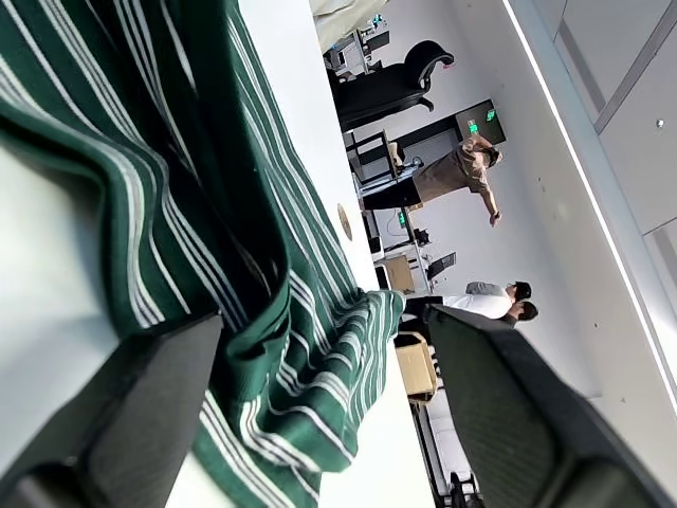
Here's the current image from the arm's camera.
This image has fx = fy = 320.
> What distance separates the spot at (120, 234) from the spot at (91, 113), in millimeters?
About 49 mm apart.
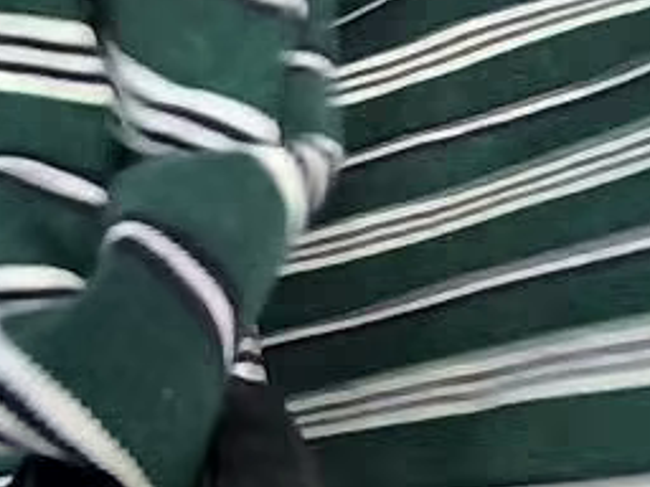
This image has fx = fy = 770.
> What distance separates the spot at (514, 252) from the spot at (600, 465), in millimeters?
About 48 mm apart.
